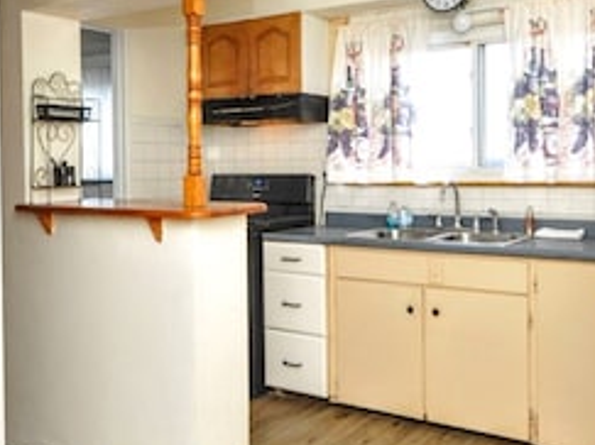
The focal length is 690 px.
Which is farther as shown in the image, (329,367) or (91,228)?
(329,367)

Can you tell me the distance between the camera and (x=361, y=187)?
397cm

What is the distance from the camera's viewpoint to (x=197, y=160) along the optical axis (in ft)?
8.38

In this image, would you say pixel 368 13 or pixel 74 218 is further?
pixel 368 13

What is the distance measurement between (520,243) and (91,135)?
2.49 metres

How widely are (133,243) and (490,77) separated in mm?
2092

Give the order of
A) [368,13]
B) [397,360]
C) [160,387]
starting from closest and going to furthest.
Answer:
[160,387], [397,360], [368,13]

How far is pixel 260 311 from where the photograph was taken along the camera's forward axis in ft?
12.0

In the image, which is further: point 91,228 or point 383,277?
point 383,277

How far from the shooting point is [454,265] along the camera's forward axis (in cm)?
307

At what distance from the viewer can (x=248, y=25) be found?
396cm

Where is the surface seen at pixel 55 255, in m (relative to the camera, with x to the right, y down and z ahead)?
(-0.99, 0.13, 2.85)

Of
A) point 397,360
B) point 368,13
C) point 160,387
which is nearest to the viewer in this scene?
point 160,387

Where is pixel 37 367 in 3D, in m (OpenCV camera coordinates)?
(-1.09, 0.60, 2.96)

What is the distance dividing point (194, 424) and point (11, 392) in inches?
41.0

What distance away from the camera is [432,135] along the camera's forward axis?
3.72 metres

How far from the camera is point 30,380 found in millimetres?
2983

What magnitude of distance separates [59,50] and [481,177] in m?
2.18

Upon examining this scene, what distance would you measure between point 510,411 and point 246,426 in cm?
113

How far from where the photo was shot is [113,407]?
2.72 meters

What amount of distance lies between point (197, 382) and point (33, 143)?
4.27ft

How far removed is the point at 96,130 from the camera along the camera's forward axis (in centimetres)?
408

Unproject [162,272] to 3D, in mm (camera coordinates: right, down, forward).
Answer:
(-486, 176, 2518)
